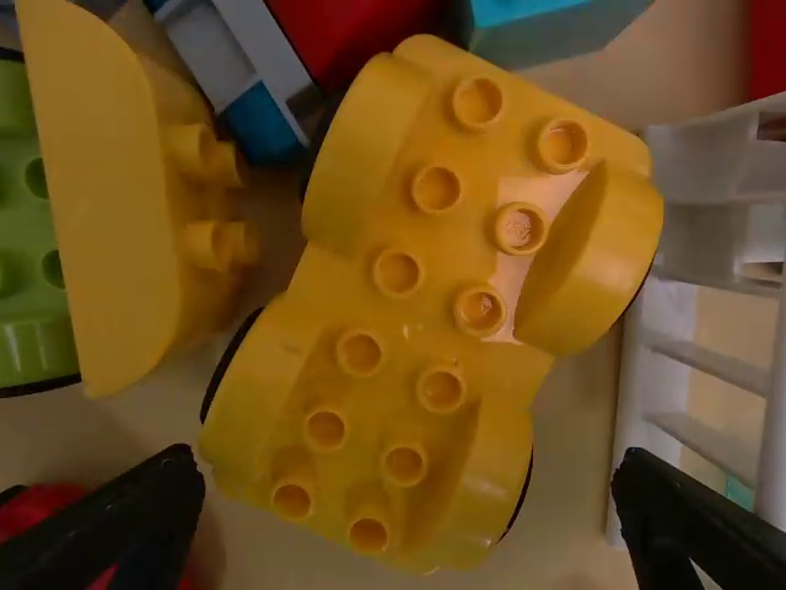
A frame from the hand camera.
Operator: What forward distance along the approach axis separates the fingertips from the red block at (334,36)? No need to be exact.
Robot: Still 1 in.
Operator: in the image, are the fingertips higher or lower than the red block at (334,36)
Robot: The fingertips are lower in the image.
